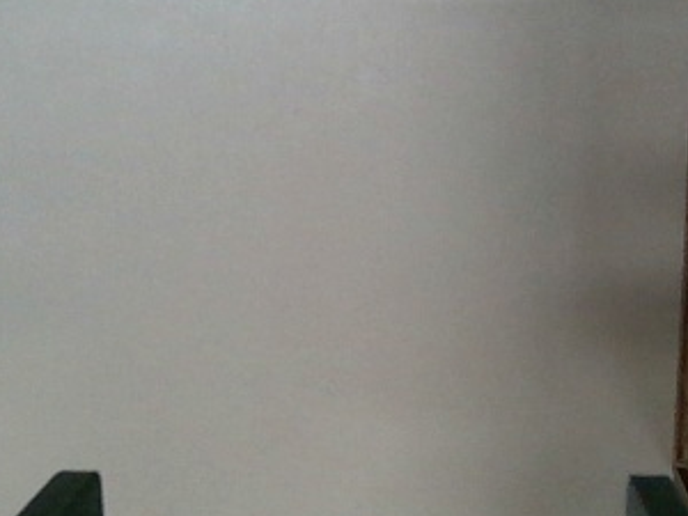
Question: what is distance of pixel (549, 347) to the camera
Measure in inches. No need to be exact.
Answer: Maybe 24 in.

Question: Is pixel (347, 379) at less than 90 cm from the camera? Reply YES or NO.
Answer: YES

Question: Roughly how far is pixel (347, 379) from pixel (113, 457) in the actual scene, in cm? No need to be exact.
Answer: Just about 19 cm.

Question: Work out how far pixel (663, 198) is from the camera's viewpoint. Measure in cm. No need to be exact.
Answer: Approximately 58 cm.

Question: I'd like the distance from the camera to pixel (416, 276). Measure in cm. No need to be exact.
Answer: About 62 cm.

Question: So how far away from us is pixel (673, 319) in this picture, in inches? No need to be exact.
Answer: 23 in.

